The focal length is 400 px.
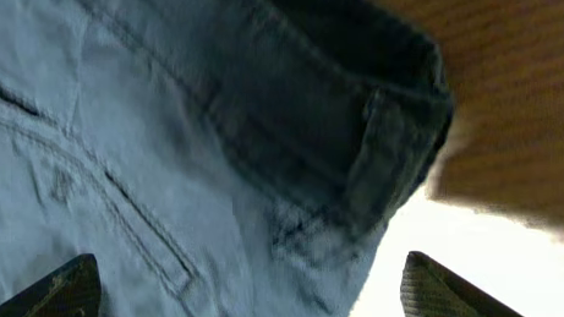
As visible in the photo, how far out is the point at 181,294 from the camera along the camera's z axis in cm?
14.0

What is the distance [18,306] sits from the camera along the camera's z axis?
6.5 cm

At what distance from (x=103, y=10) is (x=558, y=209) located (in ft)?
0.438

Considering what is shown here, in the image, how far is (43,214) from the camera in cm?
16.6

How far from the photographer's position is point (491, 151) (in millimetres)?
105

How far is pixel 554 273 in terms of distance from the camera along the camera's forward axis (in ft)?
0.356

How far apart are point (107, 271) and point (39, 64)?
8.6 cm

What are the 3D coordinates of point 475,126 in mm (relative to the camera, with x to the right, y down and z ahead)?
(49, -8, 105)

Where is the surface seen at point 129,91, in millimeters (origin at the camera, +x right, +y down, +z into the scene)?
(-47, -21, 117)

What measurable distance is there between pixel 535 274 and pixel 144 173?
11.6cm

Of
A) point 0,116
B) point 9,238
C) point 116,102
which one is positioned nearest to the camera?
point 116,102

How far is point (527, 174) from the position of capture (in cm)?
10.4

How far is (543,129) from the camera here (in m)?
0.099

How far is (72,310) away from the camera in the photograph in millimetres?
80

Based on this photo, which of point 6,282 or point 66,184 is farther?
point 6,282

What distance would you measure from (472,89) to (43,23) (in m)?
0.133

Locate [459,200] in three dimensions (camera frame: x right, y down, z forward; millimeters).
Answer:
(48, 11, 113)

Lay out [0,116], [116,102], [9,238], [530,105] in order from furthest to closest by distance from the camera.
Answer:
1. [9,238]
2. [0,116]
3. [116,102]
4. [530,105]

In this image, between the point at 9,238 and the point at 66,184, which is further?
the point at 9,238

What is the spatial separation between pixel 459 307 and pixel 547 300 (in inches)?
2.09

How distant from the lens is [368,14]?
10.2 centimetres

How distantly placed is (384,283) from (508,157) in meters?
0.054

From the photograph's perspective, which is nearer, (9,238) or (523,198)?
(523,198)
